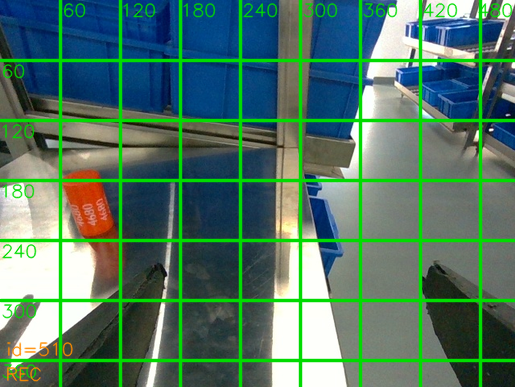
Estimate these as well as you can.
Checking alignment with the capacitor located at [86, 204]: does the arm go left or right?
left
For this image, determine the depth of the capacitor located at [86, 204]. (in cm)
43.0 cm
